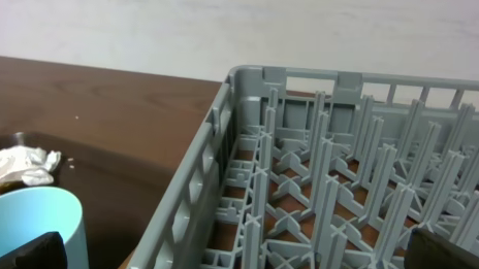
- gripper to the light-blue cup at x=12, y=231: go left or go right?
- left
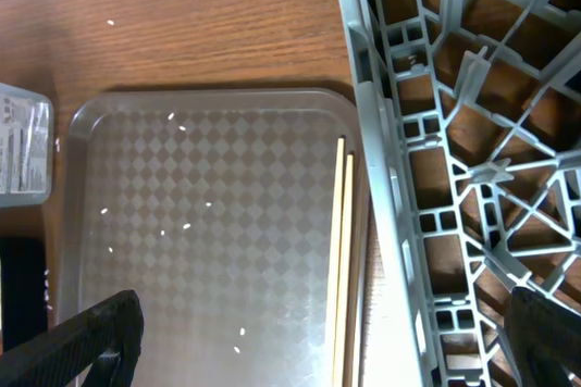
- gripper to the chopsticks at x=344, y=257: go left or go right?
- right
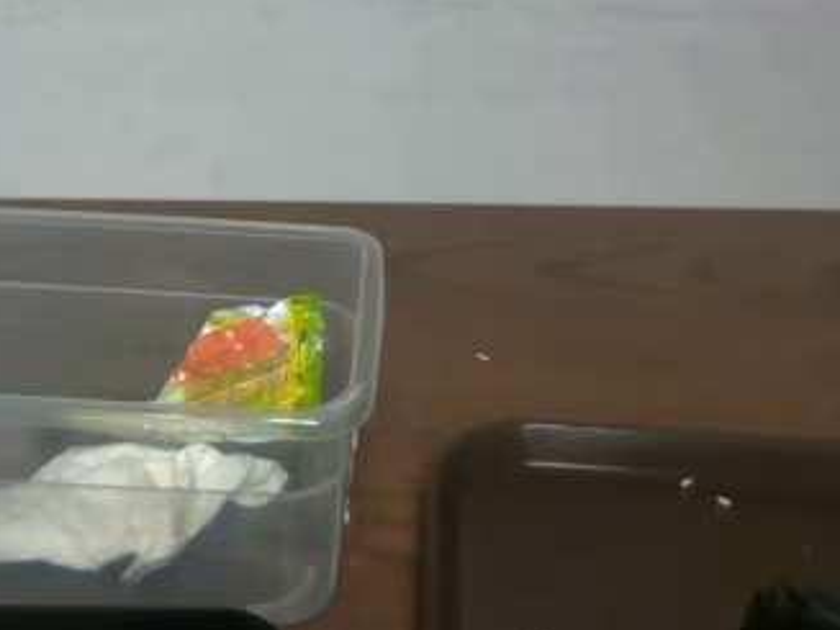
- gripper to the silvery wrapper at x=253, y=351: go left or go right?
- left
